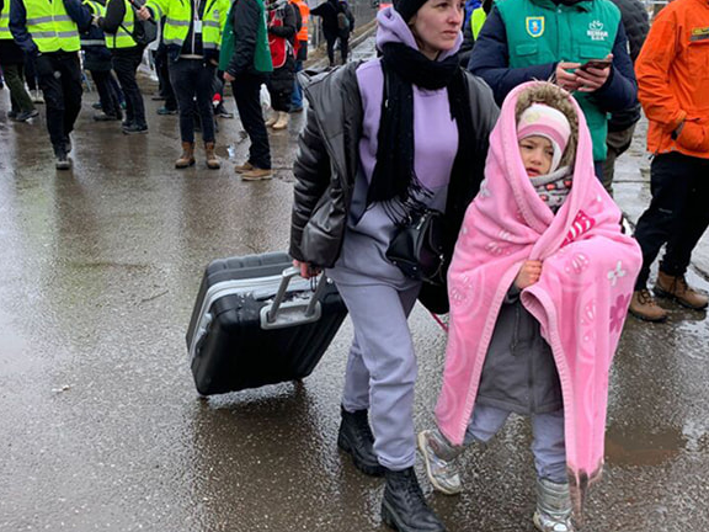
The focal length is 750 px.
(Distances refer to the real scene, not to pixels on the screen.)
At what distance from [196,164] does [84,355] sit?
438 centimetres

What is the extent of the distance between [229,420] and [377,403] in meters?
0.98

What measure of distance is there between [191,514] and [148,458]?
1.31ft

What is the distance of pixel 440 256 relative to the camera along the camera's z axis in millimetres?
2561

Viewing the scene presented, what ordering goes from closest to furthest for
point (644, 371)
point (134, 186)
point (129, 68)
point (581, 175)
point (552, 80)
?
1. point (581, 175)
2. point (552, 80)
3. point (644, 371)
4. point (134, 186)
5. point (129, 68)

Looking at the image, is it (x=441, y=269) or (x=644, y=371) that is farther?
(x=644, y=371)

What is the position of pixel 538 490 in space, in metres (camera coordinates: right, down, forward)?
(0.63, 0.77, 2.56)

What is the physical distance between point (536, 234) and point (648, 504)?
48.1 inches

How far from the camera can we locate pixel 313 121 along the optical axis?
2.40 meters

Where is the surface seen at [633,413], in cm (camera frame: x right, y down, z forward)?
(127, 67, 339)

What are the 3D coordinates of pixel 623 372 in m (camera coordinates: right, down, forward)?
(1.36, 0.54, 3.75)

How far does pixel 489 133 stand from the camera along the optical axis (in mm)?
2550

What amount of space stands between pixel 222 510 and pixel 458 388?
0.97 meters

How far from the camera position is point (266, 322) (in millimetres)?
2902

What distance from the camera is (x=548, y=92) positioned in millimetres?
2315

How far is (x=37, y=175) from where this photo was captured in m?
7.35

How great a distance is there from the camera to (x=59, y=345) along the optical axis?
154 inches

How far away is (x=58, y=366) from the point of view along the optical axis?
3710 mm

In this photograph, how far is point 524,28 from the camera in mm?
3306

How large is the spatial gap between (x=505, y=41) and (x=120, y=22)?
656cm

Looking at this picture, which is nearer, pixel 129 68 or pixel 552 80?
pixel 552 80

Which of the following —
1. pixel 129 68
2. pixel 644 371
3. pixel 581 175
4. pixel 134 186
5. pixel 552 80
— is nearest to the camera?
pixel 581 175

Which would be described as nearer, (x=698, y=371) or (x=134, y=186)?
(x=698, y=371)
